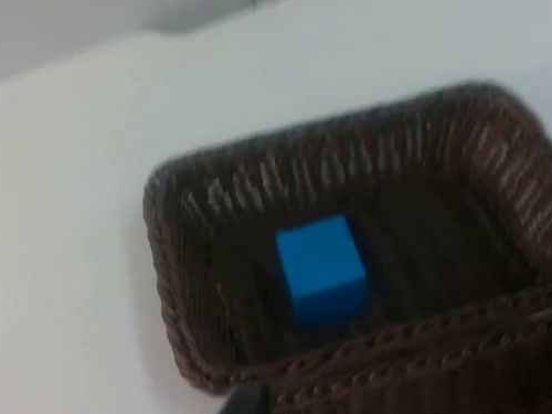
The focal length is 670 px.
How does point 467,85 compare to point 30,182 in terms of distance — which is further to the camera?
point 30,182

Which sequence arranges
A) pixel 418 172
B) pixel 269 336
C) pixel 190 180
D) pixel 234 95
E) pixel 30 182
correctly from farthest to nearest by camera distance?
pixel 234 95, pixel 30 182, pixel 418 172, pixel 190 180, pixel 269 336

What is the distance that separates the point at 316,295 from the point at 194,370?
9.1 centimetres

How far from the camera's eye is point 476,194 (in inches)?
20.97

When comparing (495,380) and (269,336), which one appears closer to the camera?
(495,380)

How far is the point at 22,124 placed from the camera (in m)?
0.628

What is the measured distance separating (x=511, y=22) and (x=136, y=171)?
0.386 m

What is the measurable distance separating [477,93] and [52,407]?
1.257 ft

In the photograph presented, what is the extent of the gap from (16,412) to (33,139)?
0.255 metres

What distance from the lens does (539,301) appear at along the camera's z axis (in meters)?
0.414

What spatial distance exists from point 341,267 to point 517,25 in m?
0.364

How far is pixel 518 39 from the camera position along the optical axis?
0.652 meters

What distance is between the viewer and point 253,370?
0.396 metres

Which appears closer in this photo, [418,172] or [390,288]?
[390,288]

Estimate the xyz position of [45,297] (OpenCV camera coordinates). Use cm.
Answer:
(-17.4, 6.9, 51.5)

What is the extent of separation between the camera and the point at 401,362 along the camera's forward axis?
40.4 centimetres

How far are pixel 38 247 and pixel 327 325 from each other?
242 millimetres

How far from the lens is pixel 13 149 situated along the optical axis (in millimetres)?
610

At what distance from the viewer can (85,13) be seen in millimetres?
655

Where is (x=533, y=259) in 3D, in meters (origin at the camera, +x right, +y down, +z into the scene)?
(0.186, 0.038, 0.488)

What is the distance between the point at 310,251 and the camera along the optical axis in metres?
0.446

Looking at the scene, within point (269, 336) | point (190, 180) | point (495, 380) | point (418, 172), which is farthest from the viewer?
point (418, 172)

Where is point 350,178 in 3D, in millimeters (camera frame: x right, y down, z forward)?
(59, -23, 535)
